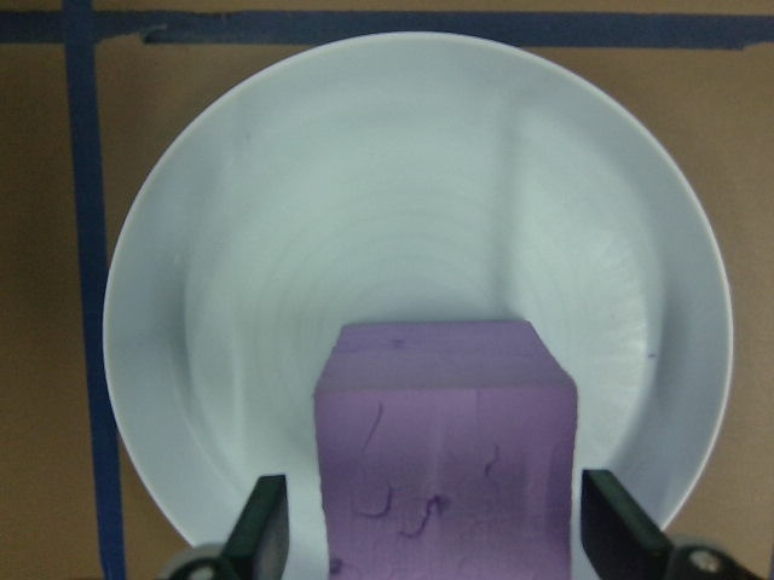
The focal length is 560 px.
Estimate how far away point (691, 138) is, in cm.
17.6
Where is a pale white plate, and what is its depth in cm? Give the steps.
Position in the image: (422, 206)
Opposite edges: (105, 345), (716, 247)
Apparent size = √((716 - 105)² + (345 - 247)²) = 619 px
True size ≈ 19.5 cm
Distance = focal length · true size / apparent size = 560 · 19.5 / 619 = 17.6 cm
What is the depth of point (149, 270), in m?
0.183
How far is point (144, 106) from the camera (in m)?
0.183
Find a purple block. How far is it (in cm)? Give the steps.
Position in the image: (448, 471)
Opposite edges: (318, 450), (573, 450)
Apparent size = 573 - 318 = 255 px
True size ≈ 5.9 cm
Distance = focal length · true size / apparent size = 560 · 5.9 / 255 = 13.0 cm
